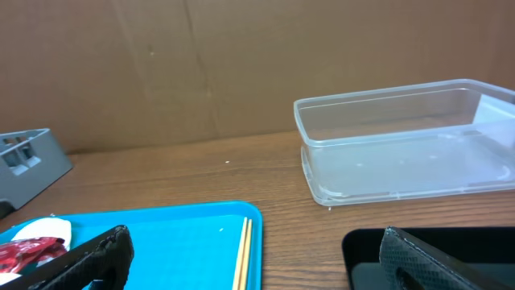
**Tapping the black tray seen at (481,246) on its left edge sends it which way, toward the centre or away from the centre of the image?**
away from the centre

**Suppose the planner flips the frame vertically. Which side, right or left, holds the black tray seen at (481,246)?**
right

